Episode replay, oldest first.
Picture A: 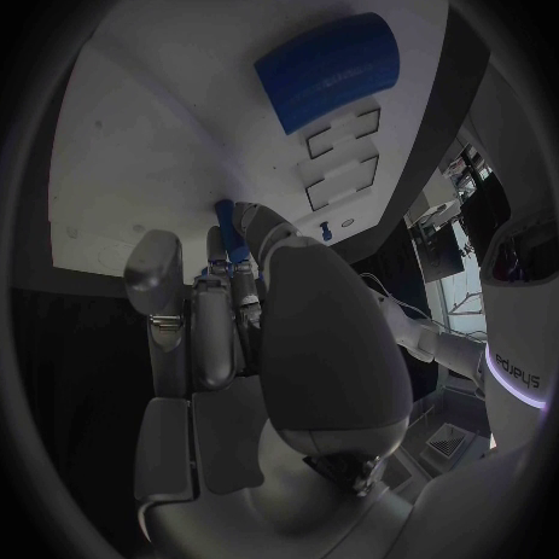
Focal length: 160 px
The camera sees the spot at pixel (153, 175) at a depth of 0.073 m.
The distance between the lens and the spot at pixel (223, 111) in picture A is 0.070 m.
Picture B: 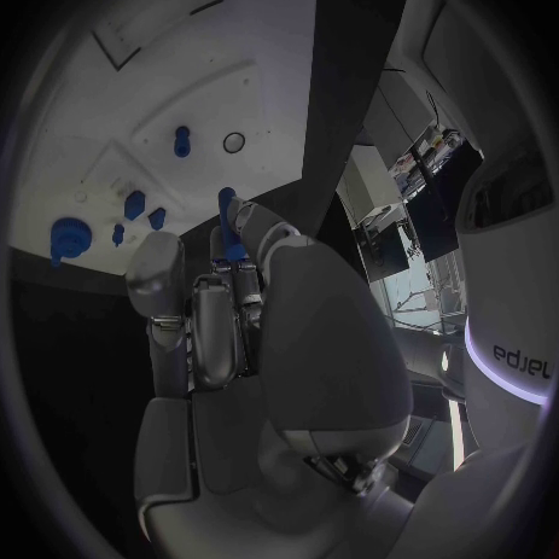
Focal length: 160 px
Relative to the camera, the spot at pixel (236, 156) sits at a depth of 0.153 m.
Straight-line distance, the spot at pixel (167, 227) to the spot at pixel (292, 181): 0.202 m.
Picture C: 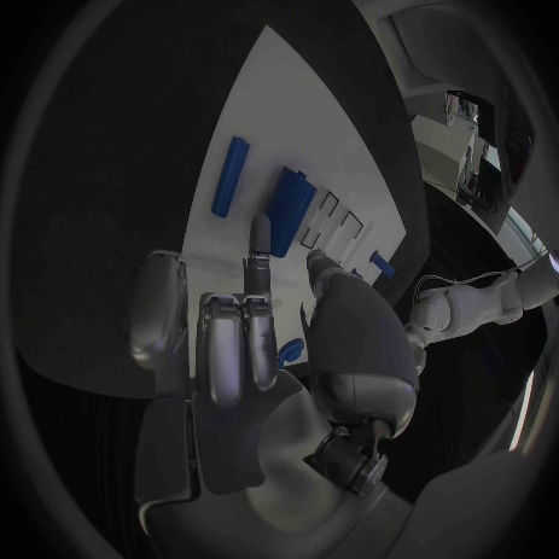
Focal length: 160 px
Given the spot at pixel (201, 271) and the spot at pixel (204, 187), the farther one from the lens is the spot at pixel (201, 271).
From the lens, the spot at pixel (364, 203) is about 0.198 m away.
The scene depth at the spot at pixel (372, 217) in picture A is 0.271 m.
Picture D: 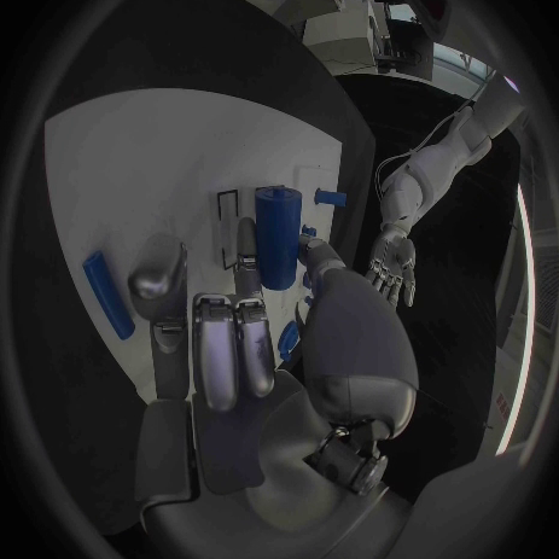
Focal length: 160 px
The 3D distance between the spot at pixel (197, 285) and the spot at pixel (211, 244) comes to 0.033 m.
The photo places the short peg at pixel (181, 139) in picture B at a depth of 0.096 m.
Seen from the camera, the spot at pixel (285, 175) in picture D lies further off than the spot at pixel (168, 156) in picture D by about 0.094 m.
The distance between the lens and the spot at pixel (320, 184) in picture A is 0.123 m.
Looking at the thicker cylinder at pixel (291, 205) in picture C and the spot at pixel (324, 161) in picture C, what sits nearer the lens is the thicker cylinder at pixel (291, 205) in picture C.
